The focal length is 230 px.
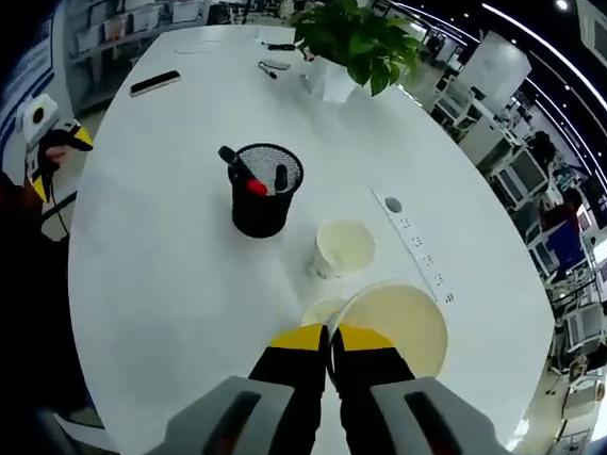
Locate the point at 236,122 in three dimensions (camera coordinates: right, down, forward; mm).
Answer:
(-156, -239, 456)

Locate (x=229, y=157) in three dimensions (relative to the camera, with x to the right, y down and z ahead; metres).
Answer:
(-0.088, -0.082, 0.245)

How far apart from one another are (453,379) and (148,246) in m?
0.547

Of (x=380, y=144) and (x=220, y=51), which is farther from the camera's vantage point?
(x=220, y=51)

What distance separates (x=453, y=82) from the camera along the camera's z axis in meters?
2.058

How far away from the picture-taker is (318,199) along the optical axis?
0.396 metres

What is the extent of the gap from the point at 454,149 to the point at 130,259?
42.03 inches

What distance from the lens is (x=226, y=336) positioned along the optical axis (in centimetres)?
24.6

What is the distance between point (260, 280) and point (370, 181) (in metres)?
0.310

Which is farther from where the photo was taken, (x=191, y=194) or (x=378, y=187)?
(x=378, y=187)

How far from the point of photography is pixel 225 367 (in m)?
0.224

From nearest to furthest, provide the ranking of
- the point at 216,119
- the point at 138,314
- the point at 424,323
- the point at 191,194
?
the point at 424,323 → the point at 138,314 → the point at 191,194 → the point at 216,119

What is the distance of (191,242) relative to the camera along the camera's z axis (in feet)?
0.972

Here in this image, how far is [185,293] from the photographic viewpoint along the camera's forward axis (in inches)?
10.18

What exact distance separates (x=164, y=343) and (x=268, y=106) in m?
0.561

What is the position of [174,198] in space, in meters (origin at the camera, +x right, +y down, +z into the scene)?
(-0.214, -0.046, 0.323)

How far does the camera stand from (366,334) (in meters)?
0.098

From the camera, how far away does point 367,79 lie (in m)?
0.451

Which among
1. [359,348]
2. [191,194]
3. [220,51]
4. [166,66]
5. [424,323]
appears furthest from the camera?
[220,51]

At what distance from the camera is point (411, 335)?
13.3cm

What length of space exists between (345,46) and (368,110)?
1.013ft

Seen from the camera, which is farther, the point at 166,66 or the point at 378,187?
the point at 166,66

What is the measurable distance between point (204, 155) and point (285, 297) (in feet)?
0.984
